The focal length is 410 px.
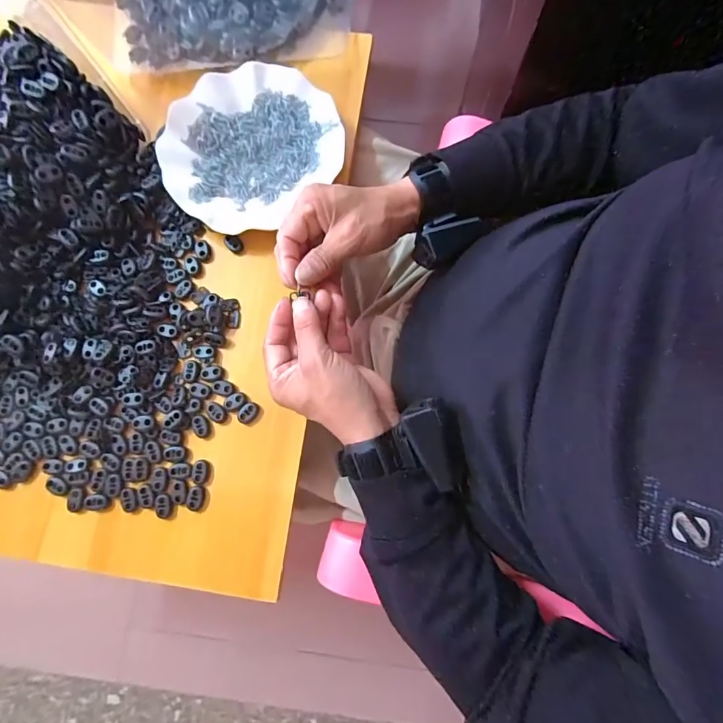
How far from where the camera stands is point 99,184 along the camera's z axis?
1.273 feet

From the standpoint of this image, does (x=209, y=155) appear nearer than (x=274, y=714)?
Yes

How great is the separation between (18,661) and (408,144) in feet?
4.54

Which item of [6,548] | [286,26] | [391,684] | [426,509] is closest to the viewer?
[426,509]

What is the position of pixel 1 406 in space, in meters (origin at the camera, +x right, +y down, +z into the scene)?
(-0.340, 0.042, 0.388)

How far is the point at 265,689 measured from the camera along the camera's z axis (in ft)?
2.55

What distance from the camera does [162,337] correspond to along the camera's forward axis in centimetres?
39.3

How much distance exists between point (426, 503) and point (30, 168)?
1.465 feet

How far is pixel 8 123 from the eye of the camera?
1.213ft

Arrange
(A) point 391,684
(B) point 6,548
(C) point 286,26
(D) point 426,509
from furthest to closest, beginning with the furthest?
(A) point 391,684, (C) point 286,26, (B) point 6,548, (D) point 426,509

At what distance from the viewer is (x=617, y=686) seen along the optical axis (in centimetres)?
25.1

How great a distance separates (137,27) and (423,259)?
41.9 centimetres

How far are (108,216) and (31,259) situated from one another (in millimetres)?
81

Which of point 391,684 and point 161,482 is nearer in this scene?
point 161,482

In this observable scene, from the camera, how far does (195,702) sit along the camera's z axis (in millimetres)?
777

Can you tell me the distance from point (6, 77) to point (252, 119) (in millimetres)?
216

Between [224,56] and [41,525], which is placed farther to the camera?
[224,56]

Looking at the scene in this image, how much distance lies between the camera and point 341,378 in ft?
1.01

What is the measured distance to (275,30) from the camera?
1.429 ft

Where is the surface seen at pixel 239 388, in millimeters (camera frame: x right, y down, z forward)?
(-116, 25, 389)

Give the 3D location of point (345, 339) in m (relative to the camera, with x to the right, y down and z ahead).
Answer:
(-0.014, -0.020, 0.362)

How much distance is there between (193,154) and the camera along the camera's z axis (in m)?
0.42

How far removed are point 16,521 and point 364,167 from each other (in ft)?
1.59
